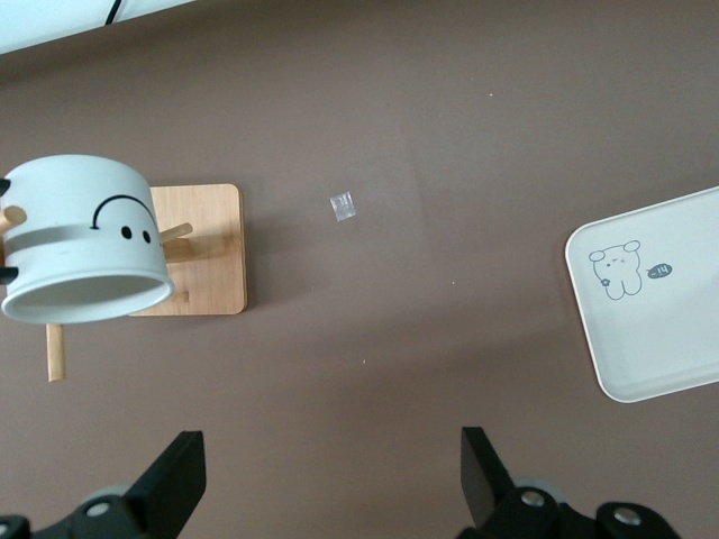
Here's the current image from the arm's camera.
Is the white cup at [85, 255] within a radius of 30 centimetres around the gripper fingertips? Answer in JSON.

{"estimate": true}

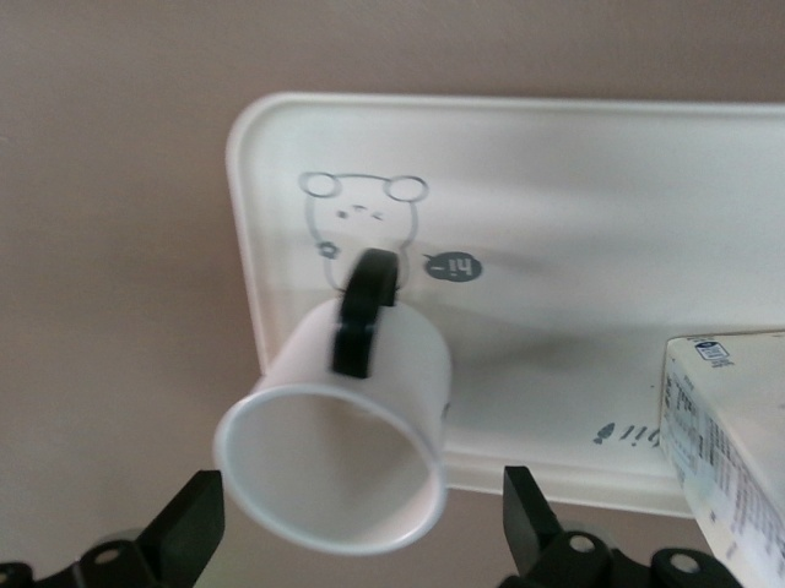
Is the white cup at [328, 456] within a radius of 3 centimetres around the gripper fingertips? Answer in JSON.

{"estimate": false}

